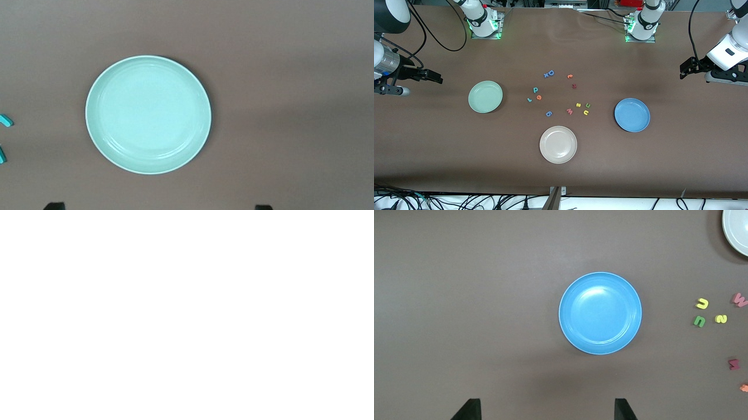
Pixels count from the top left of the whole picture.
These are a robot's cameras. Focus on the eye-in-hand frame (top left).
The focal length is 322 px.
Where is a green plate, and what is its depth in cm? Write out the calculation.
Position in the image: (148, 114)
Edges: (86, 115), (211, 115)
Size in the image = 211 - 86 = 125 px
Physical size: about 20.1 cm
Distance from the camera = focal length * physical size / size in the image = 322 * 20.1 / 125 = 51.8 cm
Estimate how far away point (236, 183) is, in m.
0.562
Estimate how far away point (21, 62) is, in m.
0.517
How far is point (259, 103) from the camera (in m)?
0.522
